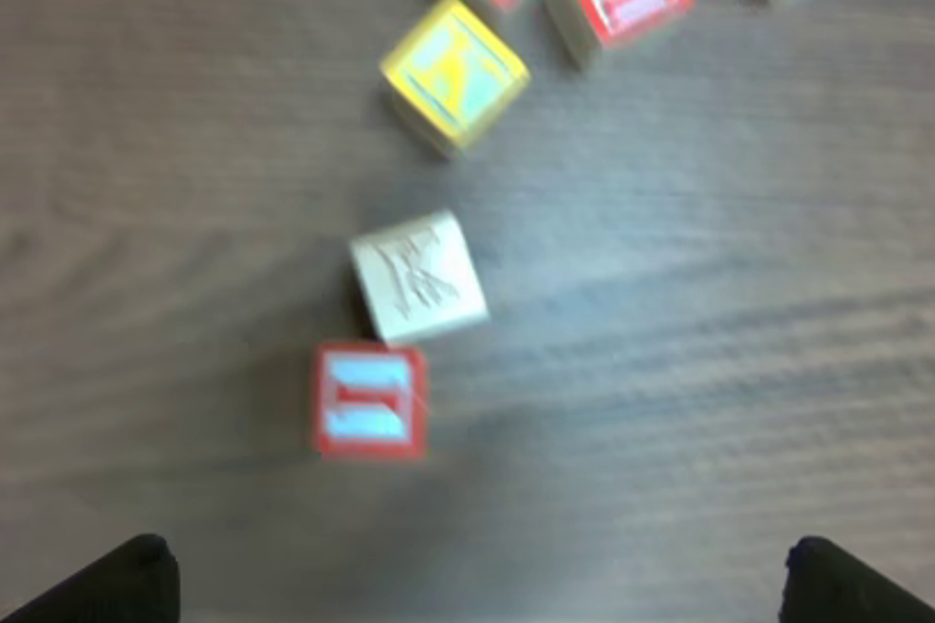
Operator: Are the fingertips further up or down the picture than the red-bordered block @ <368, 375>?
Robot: Down.
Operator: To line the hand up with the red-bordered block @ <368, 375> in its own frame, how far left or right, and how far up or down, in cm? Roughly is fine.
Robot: 3 cm to the left; 3 cm down.
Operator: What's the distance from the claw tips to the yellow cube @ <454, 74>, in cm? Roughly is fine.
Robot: 15 cm.
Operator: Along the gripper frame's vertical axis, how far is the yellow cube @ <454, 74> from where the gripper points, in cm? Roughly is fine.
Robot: 4 cm up.
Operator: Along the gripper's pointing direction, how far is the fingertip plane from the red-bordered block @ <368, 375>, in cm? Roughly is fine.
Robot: 10 cm.
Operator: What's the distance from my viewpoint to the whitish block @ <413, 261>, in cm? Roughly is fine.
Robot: 20 cm.
